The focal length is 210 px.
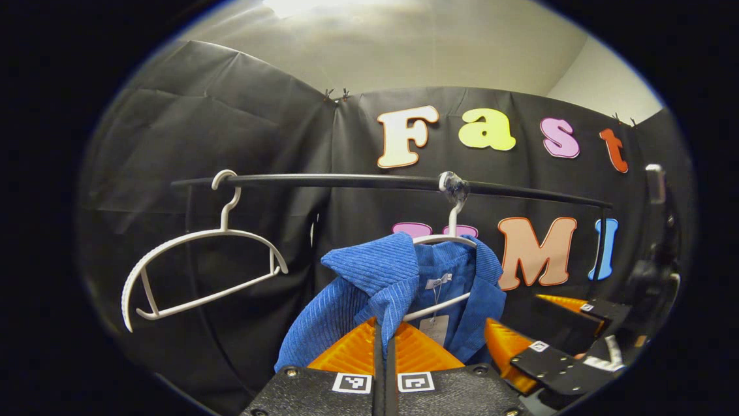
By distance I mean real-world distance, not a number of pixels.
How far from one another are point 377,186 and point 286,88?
31.97 inches

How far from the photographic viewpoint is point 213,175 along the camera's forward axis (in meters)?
0.491

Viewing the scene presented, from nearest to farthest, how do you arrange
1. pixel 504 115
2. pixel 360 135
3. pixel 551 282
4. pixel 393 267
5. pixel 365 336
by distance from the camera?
1. pixel 365 336
2. pixel 393 267
3. pixel 551 282
4. pixel 504 115
5. pixel 360 135

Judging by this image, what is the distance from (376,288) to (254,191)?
668mm

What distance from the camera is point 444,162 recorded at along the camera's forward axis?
28.53 inches

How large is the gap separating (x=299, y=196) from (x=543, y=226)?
91.9 centimetres

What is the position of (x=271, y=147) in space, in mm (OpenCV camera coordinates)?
(-363, -256, 688)

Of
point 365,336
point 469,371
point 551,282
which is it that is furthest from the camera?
point 551,282

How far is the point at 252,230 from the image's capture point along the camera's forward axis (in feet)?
2.087

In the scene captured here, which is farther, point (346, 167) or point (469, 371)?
point (346, 167)

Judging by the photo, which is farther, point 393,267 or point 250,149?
point 250,149

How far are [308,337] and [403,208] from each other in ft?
2.227

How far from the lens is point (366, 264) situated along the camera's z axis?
144 mm

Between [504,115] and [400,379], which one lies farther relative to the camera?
[504,115]

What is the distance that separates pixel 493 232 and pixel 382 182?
549 millimetres

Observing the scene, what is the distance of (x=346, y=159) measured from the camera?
0.911 metres

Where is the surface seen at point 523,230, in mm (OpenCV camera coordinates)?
(500, 76, 544)

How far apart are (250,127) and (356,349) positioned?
0.762m

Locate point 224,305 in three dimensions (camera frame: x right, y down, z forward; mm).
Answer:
(-473, 339, 479)

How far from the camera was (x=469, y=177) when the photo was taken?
677 millimetres

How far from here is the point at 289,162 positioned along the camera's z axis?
77.1 cm

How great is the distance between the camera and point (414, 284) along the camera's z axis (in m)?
0.136

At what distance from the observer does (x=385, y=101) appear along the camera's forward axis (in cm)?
89.1
